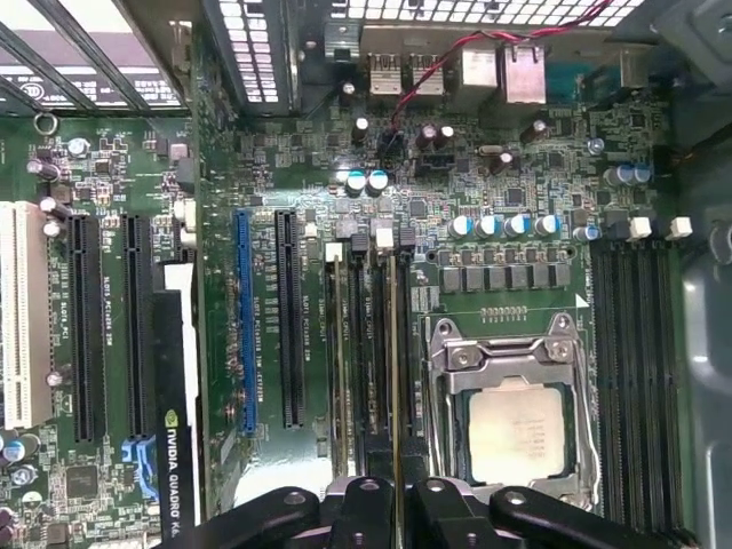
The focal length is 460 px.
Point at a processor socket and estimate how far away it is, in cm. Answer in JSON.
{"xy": [519, 430], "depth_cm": 19.7}
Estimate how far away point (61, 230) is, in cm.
17.8
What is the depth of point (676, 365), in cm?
21.3
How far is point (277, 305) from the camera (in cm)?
19.3
